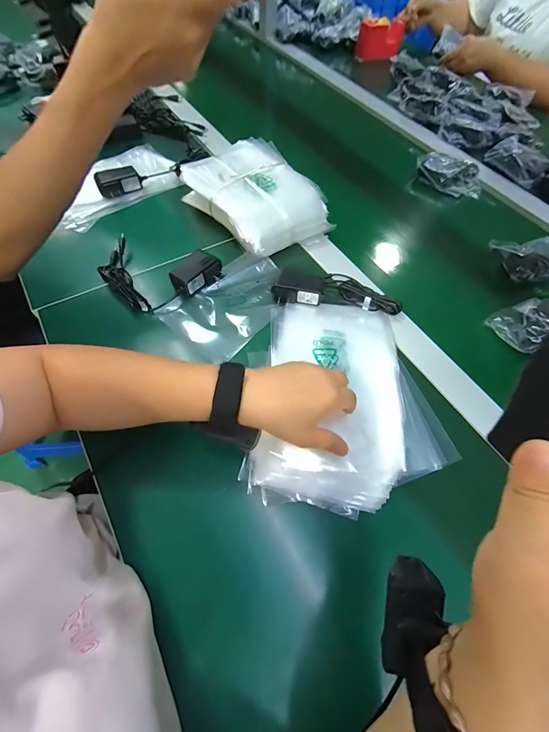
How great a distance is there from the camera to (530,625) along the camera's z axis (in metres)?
0.12

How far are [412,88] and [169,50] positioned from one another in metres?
0.80

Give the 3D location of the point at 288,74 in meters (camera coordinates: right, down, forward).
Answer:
(0.050, -1.007, 1.072)

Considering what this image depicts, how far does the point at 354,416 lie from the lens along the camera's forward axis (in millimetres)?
342

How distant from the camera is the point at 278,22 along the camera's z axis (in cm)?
98.2

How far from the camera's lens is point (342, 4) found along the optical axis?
1.00 m

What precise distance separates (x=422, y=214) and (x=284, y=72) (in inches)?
26.76

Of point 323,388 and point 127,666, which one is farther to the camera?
point 323,388

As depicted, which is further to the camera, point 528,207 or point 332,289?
point 528,207

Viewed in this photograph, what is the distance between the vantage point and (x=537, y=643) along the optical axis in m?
0.12

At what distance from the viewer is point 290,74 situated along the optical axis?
1.07 m

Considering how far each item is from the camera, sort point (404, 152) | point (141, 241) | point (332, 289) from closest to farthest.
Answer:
1. point (332, 289)
2. point (141, 241)
3. point (404, 152)

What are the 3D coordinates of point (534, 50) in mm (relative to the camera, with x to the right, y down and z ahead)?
(729, -884, 866)

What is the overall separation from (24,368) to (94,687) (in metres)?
0.23

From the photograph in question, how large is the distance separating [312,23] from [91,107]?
1.11m

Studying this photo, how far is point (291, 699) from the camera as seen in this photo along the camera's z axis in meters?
0.25

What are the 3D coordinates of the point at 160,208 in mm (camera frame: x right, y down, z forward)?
(-203, -280, 555)

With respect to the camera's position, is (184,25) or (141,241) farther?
(141,241)

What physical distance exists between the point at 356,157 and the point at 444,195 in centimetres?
34.5

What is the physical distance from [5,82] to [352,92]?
33.46 inches

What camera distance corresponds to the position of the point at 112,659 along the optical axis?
191 mm

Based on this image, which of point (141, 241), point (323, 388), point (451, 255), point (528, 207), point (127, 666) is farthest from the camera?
point (451, 255)

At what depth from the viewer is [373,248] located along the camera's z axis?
109.5 cm
